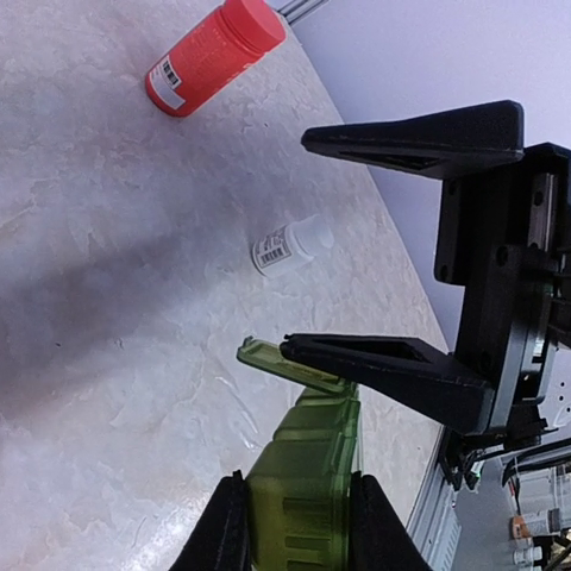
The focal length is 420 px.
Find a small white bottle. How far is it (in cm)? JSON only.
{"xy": [292, 246], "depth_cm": 31.2}
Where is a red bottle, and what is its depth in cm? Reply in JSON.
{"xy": [240, 30], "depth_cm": 24.9}
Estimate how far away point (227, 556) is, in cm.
6.1
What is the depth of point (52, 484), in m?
0.153
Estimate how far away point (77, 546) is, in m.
0.148
